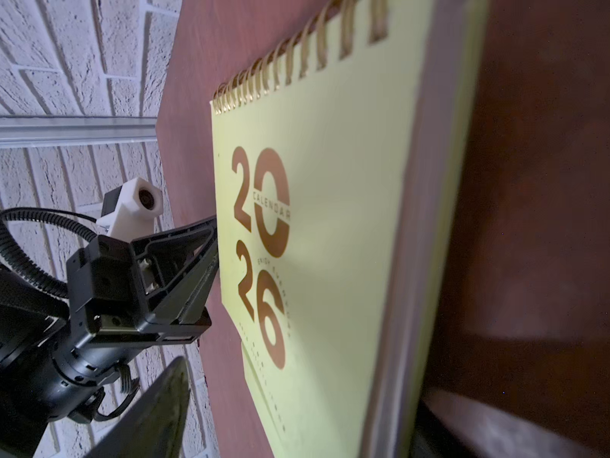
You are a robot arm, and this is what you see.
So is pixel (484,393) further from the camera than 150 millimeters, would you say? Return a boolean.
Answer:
false
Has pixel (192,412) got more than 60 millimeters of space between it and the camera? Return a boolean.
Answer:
true
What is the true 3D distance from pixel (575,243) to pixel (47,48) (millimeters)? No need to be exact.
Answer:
451 millimeters
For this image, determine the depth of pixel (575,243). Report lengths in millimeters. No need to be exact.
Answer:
51 millimeters
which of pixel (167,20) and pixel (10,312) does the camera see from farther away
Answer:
pixel (167,20)
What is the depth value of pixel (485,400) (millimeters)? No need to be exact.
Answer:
69 millimeters
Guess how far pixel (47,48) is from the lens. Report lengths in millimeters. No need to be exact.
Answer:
263 millimeters
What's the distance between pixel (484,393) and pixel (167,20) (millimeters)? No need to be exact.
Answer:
374 millimeters
